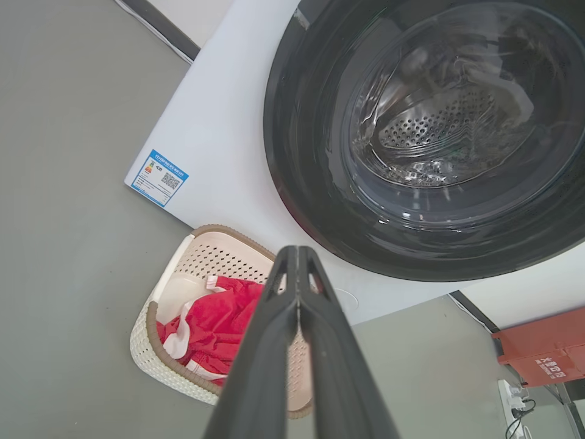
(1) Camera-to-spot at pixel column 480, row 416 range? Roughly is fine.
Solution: 105 cm
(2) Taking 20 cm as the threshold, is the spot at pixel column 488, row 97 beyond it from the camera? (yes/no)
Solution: yes
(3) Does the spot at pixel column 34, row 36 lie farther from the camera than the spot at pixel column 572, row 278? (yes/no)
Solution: no
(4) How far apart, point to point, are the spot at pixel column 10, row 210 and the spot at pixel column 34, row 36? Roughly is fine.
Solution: 39 cm
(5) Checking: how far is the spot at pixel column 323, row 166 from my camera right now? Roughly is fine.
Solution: 43 cm
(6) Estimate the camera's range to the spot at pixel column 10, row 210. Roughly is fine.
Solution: 44 cm
